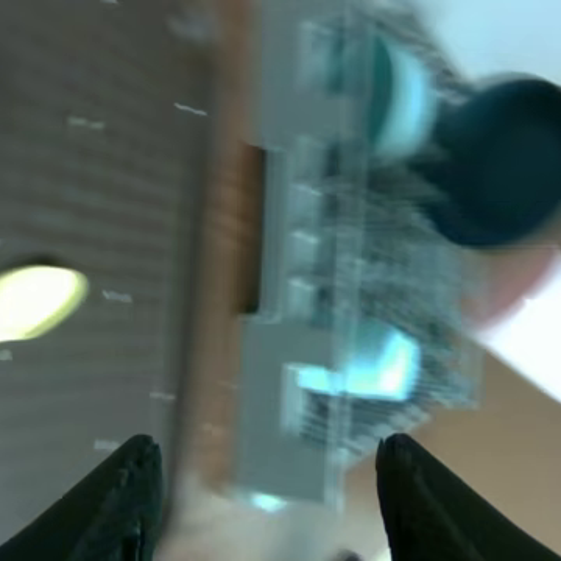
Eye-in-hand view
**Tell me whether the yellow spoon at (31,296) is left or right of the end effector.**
Aligning the TCP with the yellow spoon at (31,296) requires a shift to the left.

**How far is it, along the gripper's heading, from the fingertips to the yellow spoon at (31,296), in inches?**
For the fingertips to be even with the yellow spoon at (31,296), the arm must advance 6.8 in.

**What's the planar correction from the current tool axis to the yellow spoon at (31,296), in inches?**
To center the yellow spoon at (31,296) on the tool axis, the gripper moves 5.0 in left and 2.2 in down.

